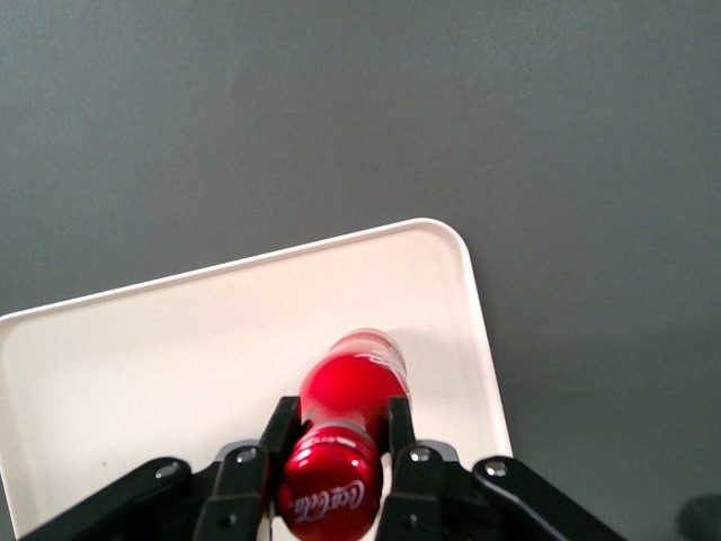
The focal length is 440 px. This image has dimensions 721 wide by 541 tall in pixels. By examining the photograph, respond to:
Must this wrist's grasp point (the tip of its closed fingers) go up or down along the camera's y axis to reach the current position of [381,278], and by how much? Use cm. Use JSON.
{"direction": "up", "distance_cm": 4.7}

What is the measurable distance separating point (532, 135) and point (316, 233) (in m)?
0.18

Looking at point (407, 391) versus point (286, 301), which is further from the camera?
point (286, 301)

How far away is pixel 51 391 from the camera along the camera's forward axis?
33.5 centimetres

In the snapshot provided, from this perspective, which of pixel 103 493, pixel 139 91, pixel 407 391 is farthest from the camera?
pixel 139 91

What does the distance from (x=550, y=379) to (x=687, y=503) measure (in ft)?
0.49

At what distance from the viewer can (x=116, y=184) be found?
0.33 metres

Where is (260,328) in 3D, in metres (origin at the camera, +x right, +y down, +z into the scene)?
(-0.080, 0.044, 0.332)

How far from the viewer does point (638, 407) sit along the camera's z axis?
336mm

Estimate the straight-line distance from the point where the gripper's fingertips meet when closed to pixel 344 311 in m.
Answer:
0.18

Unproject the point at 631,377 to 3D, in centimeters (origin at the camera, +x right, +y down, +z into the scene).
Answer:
(20.7, 8.2, 33.5)

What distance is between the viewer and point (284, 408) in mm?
141

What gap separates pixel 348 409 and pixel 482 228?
0.22 meters

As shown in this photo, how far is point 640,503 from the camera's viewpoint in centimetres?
34.1

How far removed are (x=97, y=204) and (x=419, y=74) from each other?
263mm

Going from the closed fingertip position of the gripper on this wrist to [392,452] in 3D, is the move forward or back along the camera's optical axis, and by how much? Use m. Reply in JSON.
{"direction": "back", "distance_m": 0.040}

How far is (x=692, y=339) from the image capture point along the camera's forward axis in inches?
13.13

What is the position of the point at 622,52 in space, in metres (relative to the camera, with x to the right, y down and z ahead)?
(0.192, -0.163, 0.321)

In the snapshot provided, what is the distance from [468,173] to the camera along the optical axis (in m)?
0.33

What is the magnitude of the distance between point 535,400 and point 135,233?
0.33 metres

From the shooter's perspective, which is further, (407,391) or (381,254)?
(381,254)

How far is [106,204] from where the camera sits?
0.33 m

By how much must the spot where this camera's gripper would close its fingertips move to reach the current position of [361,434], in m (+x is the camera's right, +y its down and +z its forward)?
(0.008, -0.008, -0.034)

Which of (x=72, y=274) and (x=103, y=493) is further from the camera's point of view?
(x=72, y=274)

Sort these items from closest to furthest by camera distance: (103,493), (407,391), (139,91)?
(103,493) < (407,391) < (139,91)

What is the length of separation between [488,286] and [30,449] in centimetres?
37.9

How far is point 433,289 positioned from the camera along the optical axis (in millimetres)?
330
